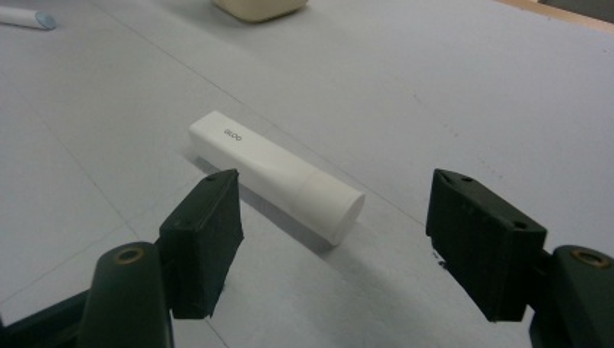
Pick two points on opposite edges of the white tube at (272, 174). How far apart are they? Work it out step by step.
True size ≈ 2.4 cm
Edges: (259, 194), (288, 151)
Size in pixels = √((288 − 259)² + (194 − 151)²) = 52 px
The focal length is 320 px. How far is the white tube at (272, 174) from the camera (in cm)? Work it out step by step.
Distance = focal length × true size / size in pixels = 320 × 2.4 / 52 = 14.8 cm
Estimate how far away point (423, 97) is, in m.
0.21
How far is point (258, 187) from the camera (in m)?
0.14
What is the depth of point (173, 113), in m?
0.19
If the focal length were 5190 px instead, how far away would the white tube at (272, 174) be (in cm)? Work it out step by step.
Distance = focal length × true size / size in pixels = 5190 × 2.4 / 52 = 239.5 cm
